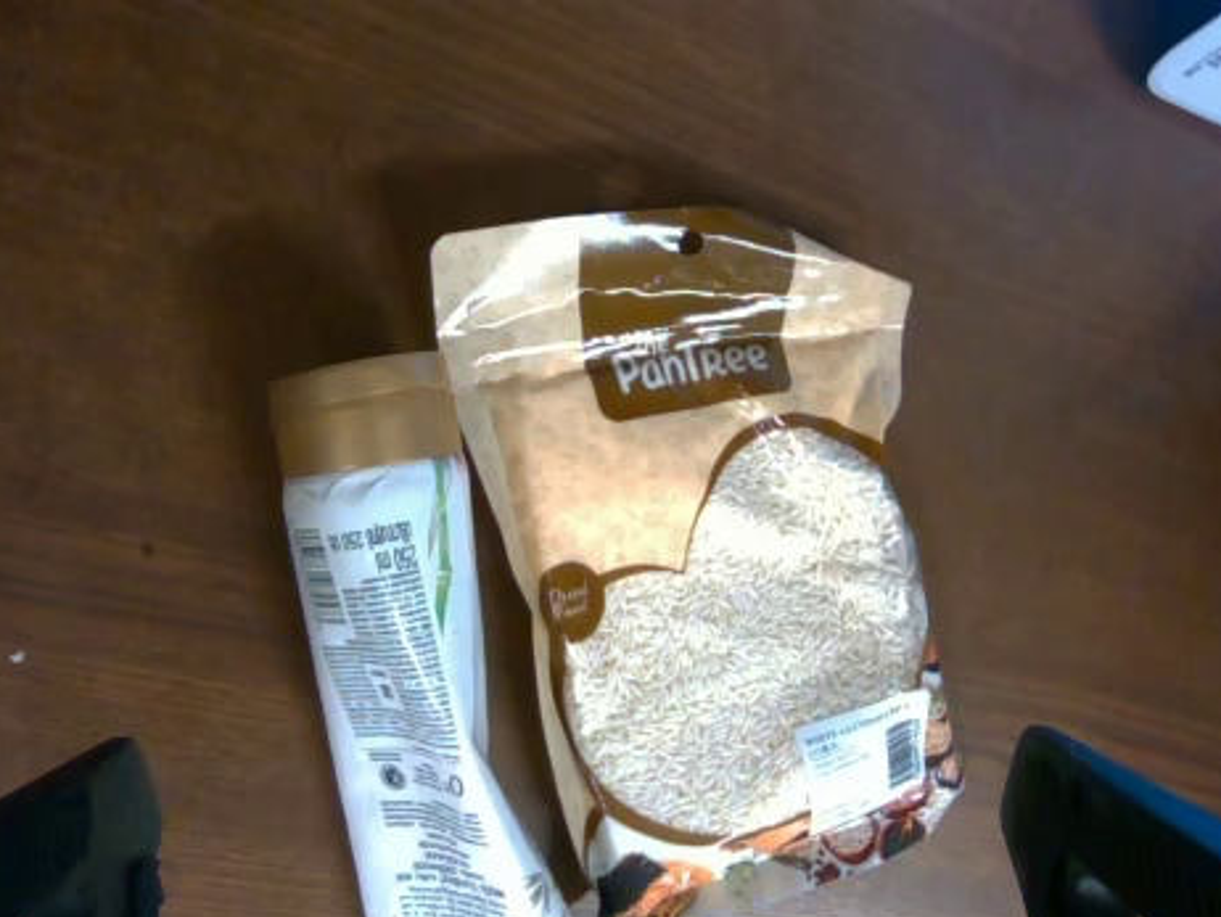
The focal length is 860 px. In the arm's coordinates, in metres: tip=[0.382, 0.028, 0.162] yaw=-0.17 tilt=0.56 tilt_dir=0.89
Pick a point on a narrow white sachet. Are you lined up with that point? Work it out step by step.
Narrow white sachet: at (387, 691)
Going straight down, the gripper lands at: (435, 624)
Gap right in the picture ≈ -0.011 m
Gap up in the picture ≈ -0.018 m
Picture right, in the arm's axes = (cos(yaw), sin(yaw)) = (cos(-0.17), sin(-0.17)) = (0.986, -0.169)
Picture up, in the arm's axes = (-sin(yaw), cos(yaw)) = (0.169, 0.986)
Move = gap right · picture right + gap up · picture up = -0.011 · (0.986, -0.169) + (-0.018) · (0.169, 0.986) = (-0.014, -0.016) m
New position = tip + move = (0.382, 0.028) + (-0.014, -0.016) = (0.368, 0.012) m
Length of the move = √((-0.014)² + (-0.016)²) = 0.021 m
Lined up (within 0.02 m)? 0.021 ≥ 0.02, so no
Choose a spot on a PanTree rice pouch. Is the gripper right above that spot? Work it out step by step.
PanTree rice pouch: at (717, 582)
Going straight down, the gripper lands at: (435, 624)
Gap right in the picture ≈ 0.093 m
Gap up in the picture ≈ 0.006 m
Picture right, in the arm's axes = (cos(yaw), sin(yaw)) = (cos(-0.17), sin(-0.17)) = (0.986, -0.169)
Picture up, in the arm's axes = (-sin(yaw), cos(yaw)) = (0.169, 0.986)
Move = gap right · picture right + gap up · picture up = 0.093 · (0.986, -0.169) + 0.006 · (0.169, 0.986) = (0.093, -0.010) m
New position = tip + move = (0.382, 0.028) + (0.093, -0.010) = (0.475, 0.018) m
Length of the move = √(0.093² + (-0.010)²) = 0.094 m
Lined up (within 0.02 m)? 0.094 ≥ 0.02, so no
